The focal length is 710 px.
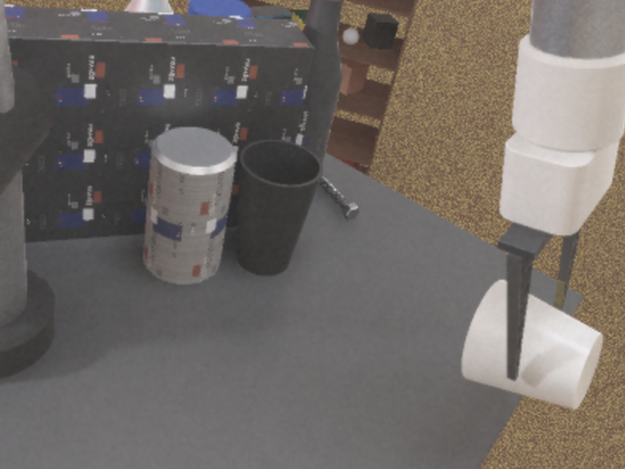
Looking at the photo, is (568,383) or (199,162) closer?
(568,383)

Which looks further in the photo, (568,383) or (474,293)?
(474,293)

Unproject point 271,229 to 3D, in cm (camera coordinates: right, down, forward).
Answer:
(-3.5, -0.5, 59.8)

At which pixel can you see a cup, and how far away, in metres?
[544,350], 0.469 metres

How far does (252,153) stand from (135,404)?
0.735 feet

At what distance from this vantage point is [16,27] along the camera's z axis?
50.8cm

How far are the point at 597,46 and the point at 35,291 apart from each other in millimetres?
413

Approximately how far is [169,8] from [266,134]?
0.254m

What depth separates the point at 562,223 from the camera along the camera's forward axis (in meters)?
0.389

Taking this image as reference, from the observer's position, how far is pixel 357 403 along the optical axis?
54.8cm

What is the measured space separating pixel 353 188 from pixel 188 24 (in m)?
0.279

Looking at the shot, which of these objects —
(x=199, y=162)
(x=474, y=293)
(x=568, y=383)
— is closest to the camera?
(x=568, y=383)

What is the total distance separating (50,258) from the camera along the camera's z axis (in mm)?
606

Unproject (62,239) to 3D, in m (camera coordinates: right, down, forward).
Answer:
(-0.217, 0.003, 0.624)

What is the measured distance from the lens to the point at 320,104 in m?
0.662

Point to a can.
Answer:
(188, 204)

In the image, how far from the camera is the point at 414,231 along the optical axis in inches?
28.89

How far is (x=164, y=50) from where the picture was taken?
540mm

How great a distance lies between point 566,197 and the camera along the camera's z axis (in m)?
0.380
